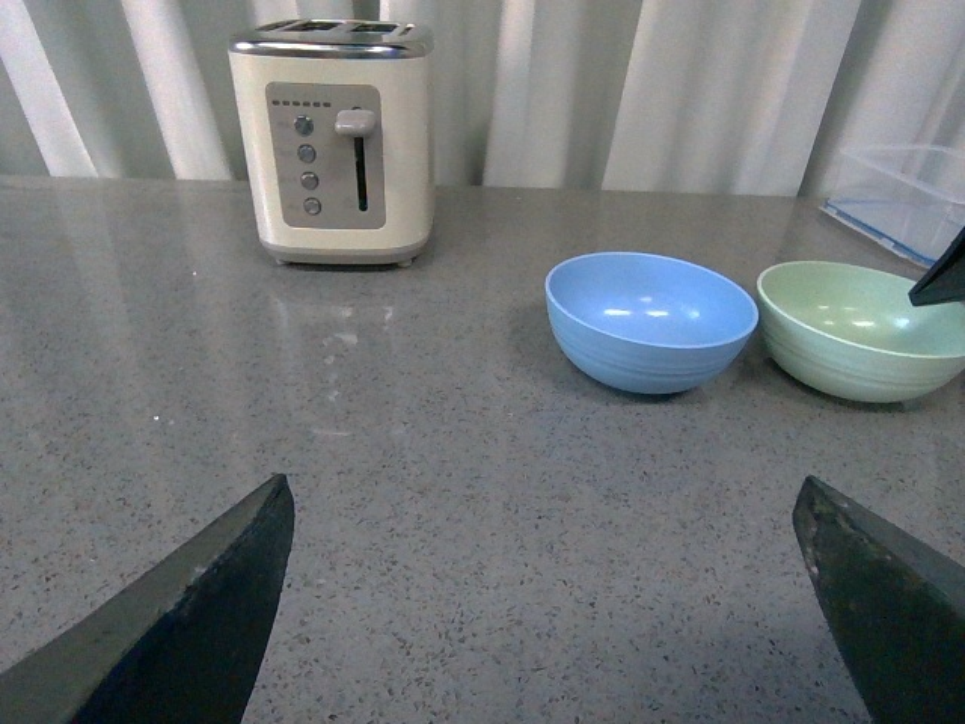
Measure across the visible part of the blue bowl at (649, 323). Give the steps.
Physical span ~ 12.6 cm
Edges: (551, 322), (756, 322)
Apparent span = 756 - 551 = 205 px
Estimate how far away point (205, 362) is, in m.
0.399
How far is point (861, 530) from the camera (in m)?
0.085
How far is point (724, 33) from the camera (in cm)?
68.5
